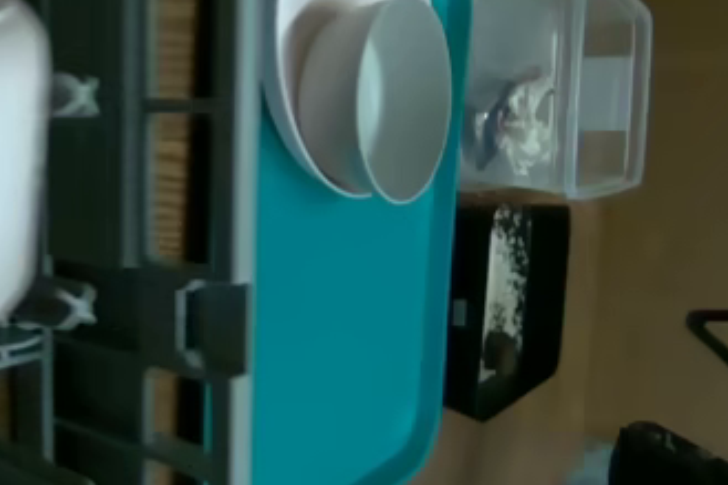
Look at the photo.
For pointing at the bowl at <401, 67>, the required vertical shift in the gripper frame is down.
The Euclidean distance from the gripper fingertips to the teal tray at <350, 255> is 388 mm.
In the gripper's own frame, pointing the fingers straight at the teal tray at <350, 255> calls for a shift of 55 mm right and 175 mm down.
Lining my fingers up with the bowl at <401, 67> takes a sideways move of 85 mm right.
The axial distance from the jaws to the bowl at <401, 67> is 376 mm.
